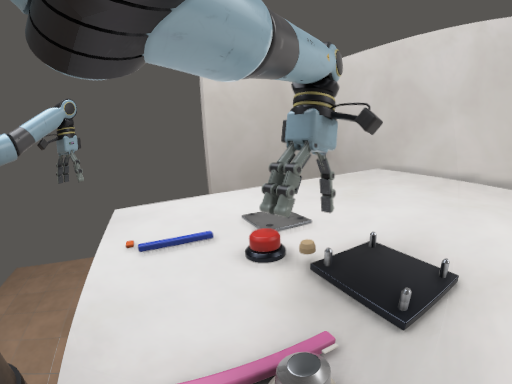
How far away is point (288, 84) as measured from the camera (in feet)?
5.253

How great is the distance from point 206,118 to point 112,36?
1.387 m

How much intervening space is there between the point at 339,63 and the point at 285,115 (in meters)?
1.341

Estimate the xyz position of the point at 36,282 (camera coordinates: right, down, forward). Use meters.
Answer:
(-1.868, 0.770, 1.529)

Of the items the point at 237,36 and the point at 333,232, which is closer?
the point at 237,36

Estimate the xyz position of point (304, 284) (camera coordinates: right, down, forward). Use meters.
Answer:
(0.067, 0.128, 0.335)

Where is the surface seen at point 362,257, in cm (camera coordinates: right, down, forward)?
(16.5, 10.2, 36.7)

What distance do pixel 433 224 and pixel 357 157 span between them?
1.116 m

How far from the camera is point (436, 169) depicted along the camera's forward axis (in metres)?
1.030

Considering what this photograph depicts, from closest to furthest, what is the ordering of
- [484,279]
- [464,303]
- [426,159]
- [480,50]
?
1. [464,303]
2. [484,279]
3. [480,50]
4. [426,159]

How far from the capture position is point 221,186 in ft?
5.020

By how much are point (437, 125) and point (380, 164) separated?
17.25 inches

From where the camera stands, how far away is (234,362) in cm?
20.6

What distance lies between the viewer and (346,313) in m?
0.262

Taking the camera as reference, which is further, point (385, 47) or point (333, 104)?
point (385, 47)

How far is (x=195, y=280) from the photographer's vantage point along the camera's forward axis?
364 millimetres

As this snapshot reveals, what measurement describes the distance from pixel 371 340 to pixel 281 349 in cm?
9.2

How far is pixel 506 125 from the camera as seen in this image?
0.658 metres

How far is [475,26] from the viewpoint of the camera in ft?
2.122

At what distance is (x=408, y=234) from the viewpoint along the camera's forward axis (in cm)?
45.1

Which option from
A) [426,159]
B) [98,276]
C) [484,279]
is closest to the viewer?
[484,279]

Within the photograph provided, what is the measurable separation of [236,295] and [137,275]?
178 millimetres

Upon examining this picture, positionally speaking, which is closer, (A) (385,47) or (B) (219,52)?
(B) (219,52)
